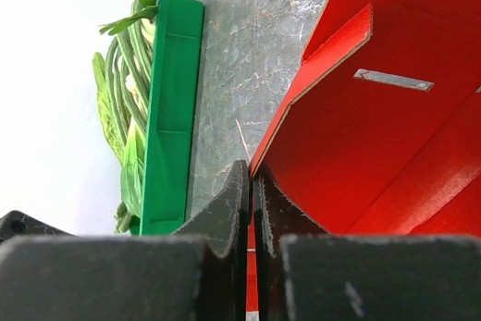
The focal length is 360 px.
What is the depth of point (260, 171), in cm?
13.0
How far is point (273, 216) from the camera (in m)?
0.090
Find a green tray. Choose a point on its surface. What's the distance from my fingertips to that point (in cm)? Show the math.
Where the fingertips would meet: pixel (251, 170), depth ≈ 14.9 cm
Green tray: pixel (178, 21), depth ≈ 45.4 cm
Forward = object depth − fingertip depth = 45.4 − 14.9 = 30.5 cm
Right of the fingertips ≈ -9.5 cm
Down from the fingertips ≈ -15.0 cm
Total distance = √(forward² + right² + down²) = √(30.5² + (-9.5)² + (-15.0)²) = 35.3 cm
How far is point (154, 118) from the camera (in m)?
0.454
